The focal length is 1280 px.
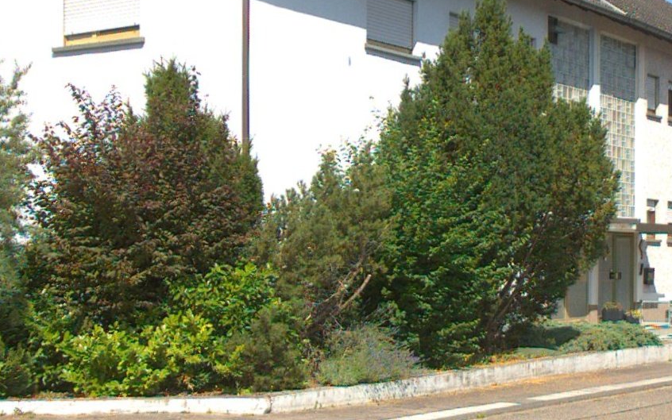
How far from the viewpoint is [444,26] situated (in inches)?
883

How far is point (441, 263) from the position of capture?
17217 millimetres

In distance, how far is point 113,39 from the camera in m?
19.4

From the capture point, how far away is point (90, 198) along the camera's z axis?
14134 millimetres

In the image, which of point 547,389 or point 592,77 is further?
point 592,77

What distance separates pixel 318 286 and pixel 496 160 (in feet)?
12.8

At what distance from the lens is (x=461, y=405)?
15348 mm

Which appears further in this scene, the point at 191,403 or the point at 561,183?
the point at 561,183

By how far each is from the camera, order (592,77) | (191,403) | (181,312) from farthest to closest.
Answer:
(592,77), (181,312), (191,403)

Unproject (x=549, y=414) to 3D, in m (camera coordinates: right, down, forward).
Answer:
(2.46, 2.25, 14.62)

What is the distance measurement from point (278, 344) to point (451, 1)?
395 inches

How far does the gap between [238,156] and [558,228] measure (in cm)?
572

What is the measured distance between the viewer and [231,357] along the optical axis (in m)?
14.4

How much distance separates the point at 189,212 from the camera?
1437 cm

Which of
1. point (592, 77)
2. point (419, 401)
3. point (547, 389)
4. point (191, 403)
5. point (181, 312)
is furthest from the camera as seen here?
point (592, 77)

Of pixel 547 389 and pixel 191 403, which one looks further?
pixel 547 389

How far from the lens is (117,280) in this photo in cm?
1445

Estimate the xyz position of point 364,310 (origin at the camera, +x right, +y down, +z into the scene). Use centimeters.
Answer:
(38, 130, 1745)

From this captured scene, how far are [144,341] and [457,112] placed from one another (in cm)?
618

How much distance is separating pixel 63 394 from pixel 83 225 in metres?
1.81

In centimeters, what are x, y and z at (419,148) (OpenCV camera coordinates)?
(122, -85, 1861)

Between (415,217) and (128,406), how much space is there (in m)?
4.99

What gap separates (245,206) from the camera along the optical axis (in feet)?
51.4
